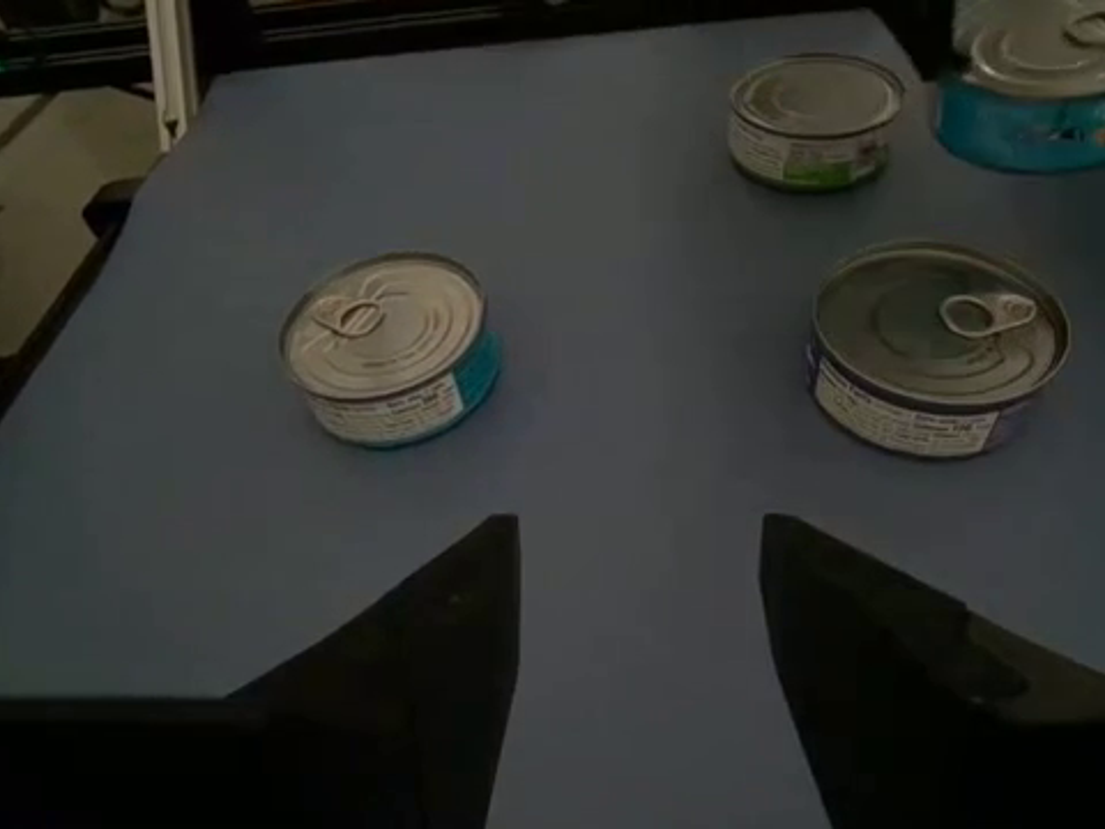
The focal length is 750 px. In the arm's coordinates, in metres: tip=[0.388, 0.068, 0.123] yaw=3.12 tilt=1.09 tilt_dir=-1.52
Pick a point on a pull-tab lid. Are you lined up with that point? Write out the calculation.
Pull-tab lid: at (1055, 47)
Spot straight below the gripper: (668, 798)
Gap right in the image ≈ 0.127 m
Gap up in the image ≈ 0.159 m
Image right, in the arm's axes = (cos(yaw), sin(yaw)) = (cos(3.12), sin(3.12)) = (-1.000, 0.022)
Image up, in the arm's axes = (-sin(yaw), cos(yaw)) = (-0.022, -1.000)
Move = gap right × image right + gap up × image up = 0.127 × (-1.000, 0.022) + 0.159 × (-0.022, -1.000) = (-0.130, -0.156) m
Goal = tip + move = (0.388, 0.068) + (-0.130, -0.156) = (0.258, -0.088) m
Distance to move = √((-0.130)² + (-0.156)²) = 0.203 m
Lined up (within 0.02 m)? 0.203 ≥ 0.02, so no
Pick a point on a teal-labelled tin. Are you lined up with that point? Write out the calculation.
Teal-labelled tin: at (1060, 100)
Spot straight below the gripper: (668, 798)
Gap right in the image ≈ 0.122 m
Gap up in the image ≈ 0.140 m
Image right, in the arm's axes = (cos(yaw), sin(yaw)) = (cos(3.12), sin(3.12)) = (-1.000, 0.022)
Image up, in the arm's axes = (-sin(yaw), cos(yaw)) = (-0.022, -1.000)
Move = gap right × image right + gap up × image up = 0.122 × (-1.000, 0.022) + 0.140 × (-0.022, -1.000) = (-0.125, -0.137) m
Goal = tip + move = (0.388, 0.068) + (-0.125, -0.137) = (0.263, -0.069) m
Distance to move = √((-0.125)² + (-0.137)²) = 0.185 m
Lined up (within 0.02 m)? 0.185 ≥ 0.02, so no
